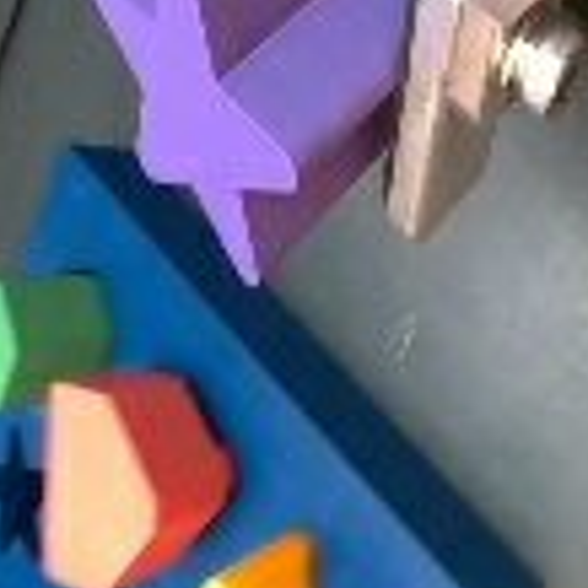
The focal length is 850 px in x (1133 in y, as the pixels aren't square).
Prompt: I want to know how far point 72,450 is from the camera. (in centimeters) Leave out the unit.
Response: 29.0

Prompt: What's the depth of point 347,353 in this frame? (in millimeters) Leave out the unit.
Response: 348

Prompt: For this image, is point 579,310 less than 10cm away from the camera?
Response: No

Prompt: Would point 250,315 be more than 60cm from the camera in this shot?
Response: No

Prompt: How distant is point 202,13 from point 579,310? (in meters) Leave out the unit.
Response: 0.219

